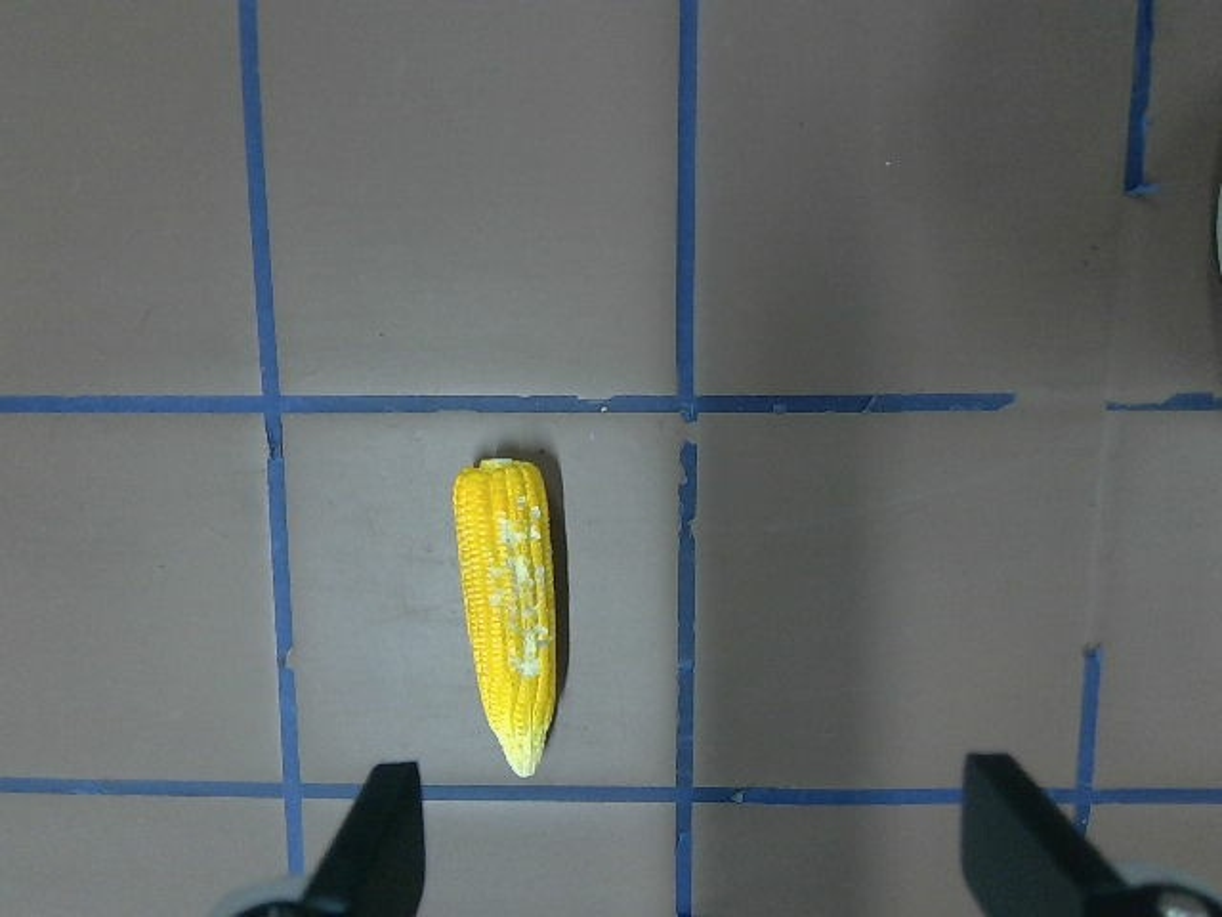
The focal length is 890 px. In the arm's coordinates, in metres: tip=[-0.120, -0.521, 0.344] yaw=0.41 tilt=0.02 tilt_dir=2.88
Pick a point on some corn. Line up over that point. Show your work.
Corn: pixel (503, 530)
Going straight down, the gripper lands at: (651, 498)
Offset right in the image ≈ -0.079 m
Offset up in the image ≈ -0.008 m
Image right, in the arm's axes = (cos(yaw), sin(yaw)) = (cos(0.41), sin(0.41)) = (0.917, 0.399)
Image up, in the arm's axes = (-sin(yaw), cos(yaw)) = (-0.399, 0.917)
Move = offset right × image right + offset up × image up = -0.079 × (0.917, 0.399) + (-0.008) × (-0.399, 0.917) = (-0.069, -0.039) m
Goal = tip + move = (-0.120, -0.521) + (-0.069, -0.039) = (-0.189, -0.560) m
Length of the move = √((-0.069)² + (-0.039)²) = 0.079 m
Lined up before the move (within 0.02 m)? 0.079 ≥ 0.02, so no
